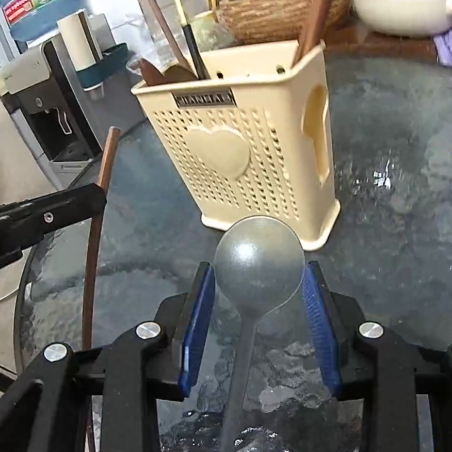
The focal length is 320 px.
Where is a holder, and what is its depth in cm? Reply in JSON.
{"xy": [242, 144], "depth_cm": 21.6}
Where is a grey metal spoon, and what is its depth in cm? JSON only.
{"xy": [259, 263], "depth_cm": 12.1}
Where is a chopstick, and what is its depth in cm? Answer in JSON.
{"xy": [92, 259], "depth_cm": 15.8}
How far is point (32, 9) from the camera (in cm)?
65.8
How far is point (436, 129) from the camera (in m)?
0.354
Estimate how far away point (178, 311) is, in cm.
9.0
